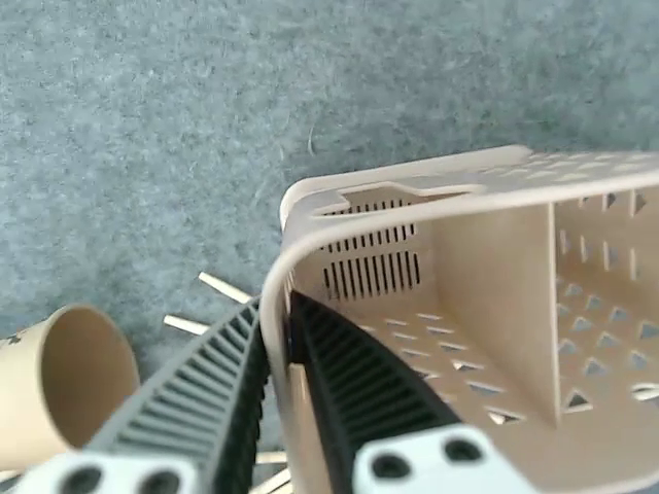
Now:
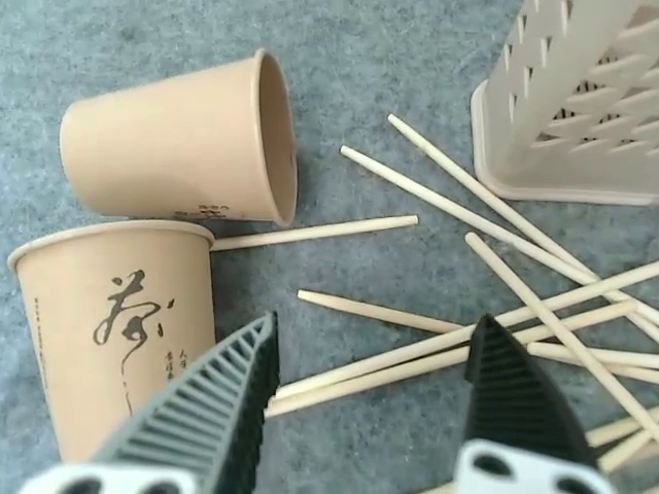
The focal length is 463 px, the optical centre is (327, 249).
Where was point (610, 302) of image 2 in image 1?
hidden
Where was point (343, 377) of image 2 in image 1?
out of view
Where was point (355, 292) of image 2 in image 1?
hidden
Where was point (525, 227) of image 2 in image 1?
hidden
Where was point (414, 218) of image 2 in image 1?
hidden
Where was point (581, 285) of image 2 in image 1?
hidden
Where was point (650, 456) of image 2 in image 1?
out of view
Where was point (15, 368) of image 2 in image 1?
out of view
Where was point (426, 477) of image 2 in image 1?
out of view
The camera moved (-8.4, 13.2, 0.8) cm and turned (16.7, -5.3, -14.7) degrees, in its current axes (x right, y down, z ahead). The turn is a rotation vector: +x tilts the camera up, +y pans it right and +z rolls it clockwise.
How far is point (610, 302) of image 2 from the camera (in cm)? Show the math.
Match in image 1: hidden, so can't triangulate
Depth by eye ≈ 19.8 cm
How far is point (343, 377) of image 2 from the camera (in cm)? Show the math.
Match in image 1: out of view, so can't triangulate
Depth by eye ≈ 19.3 cm
